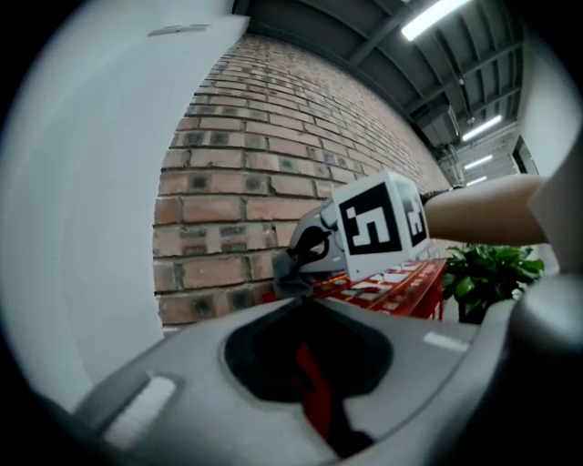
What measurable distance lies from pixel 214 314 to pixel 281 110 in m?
0.58

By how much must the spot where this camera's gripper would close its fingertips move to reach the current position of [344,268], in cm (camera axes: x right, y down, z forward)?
(4.9, -0.8, 4.9)

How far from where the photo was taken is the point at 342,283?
241 millimetres

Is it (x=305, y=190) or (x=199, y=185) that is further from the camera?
(x=305, y=190)

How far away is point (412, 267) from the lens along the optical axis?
24.3 centimetres

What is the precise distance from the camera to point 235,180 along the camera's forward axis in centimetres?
26.3

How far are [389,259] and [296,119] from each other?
495 millimetres

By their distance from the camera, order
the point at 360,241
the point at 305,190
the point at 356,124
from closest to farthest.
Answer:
the point at 360,241 → the point at 305,190 → the point at 356,124

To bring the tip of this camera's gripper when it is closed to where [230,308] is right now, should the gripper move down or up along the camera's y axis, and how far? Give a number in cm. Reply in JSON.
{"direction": "down", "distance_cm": 8.6}

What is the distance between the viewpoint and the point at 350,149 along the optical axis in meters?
0.47

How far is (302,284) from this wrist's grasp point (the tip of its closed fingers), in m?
0.11

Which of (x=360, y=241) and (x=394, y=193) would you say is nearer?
(x=394, y=193)

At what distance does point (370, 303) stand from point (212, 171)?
35.5 centimetres

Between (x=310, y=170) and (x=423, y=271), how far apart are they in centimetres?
34.9

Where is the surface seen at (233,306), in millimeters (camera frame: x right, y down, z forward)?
(-116, 136, 216)

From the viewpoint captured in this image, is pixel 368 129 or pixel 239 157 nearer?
pixel 239 157

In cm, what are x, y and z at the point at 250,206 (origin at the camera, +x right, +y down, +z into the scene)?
(-9.7, -5.0, 26.7)

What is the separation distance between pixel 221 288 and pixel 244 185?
8.15 inches

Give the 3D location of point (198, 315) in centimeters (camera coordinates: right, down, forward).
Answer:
(-17.4, 14.8, 18.6)

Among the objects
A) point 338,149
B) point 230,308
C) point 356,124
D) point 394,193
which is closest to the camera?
point 394,193

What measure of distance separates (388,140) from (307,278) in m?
1.06

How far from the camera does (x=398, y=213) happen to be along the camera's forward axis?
0.08 metres

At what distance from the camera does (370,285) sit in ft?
0.68

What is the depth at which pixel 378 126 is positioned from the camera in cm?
73.7

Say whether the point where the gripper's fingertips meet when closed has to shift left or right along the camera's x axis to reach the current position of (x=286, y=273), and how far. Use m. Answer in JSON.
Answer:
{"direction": "left", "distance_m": 0.026}

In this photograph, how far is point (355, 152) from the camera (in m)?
0.48

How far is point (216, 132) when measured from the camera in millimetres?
261
